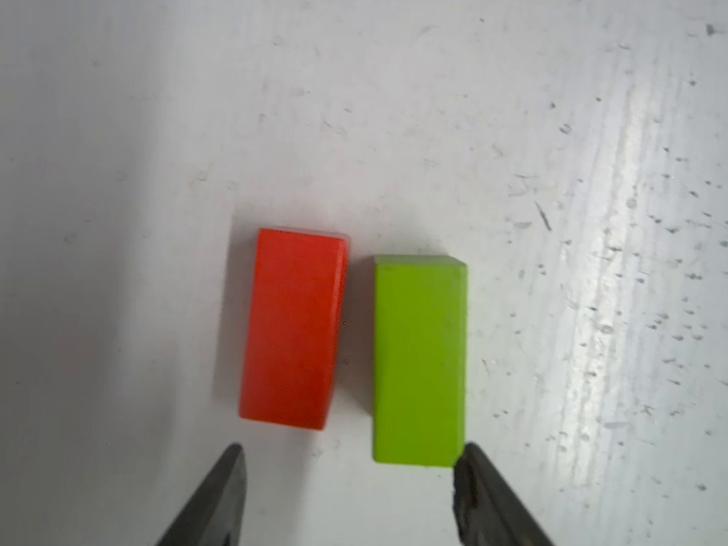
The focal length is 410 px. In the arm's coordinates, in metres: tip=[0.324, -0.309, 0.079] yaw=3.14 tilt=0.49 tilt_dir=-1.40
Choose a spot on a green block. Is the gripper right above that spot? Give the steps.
Green block: pixel (420, 360)
Where the gripper would land: (366, 367)
Gap right in the picture ≈ 0.019 m
Gap up in the picture ≈ 0.011 m
Picture right, in the arm's axes = (cos(yaw), sin(yaw)) = (cos(3.14), sin(3.14)) = (-1.000, 0.002)
Picture up, in the arm's axes = (-sin(yaw), cos(yaw)) = (-0.002, -1.000)
Move = gap right · picture right + gap up · picture up = 0.019 · (-1.000, 0.002) + 0.011 · (-0.002, -1.000) = (-0.019, -0.011) m
New position = tip + move = (0.324, -0.309) + (-0.019, -0.011) = (0.305, -0.320) m
Length of the move = √((-0.019)² + (-0.011)²) = 0.022 m
Lined up (within 0.02 m)? 0.022 ≥ 0.02, so no
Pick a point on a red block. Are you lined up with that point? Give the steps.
Red block: pixel (291, 330)
Where the gripper would land: (366, 367)
Gap right in the picture ≈ -0.022 m
Gap up in the picture ≈ 0.020 m
Picture right, in the arm's axes = (cos(yaw), sin(yaw)) = (cos(3.14), sin(3.14)) = (-1.000, 0.002)
Picture up, in the arm's axes = (-sin(yaw), cos(yaw)) = (-0.002, -1.000)
Move = gap right · picture right + gap up · picture up = -0.022 · (-1.000, 0.002) + 0.020 · (-0.002, -1.000) = (0.022, -0.020) m
New position = tip + move = (0.324, -0.309) + (0.022, -0.020) = (0.346, -0.329) m
Length of the move = √(0.022² + (-0.020)²) = 0.030 m
Lined up (within 0.02 m)? 0.030 ≥ 0.02, so no
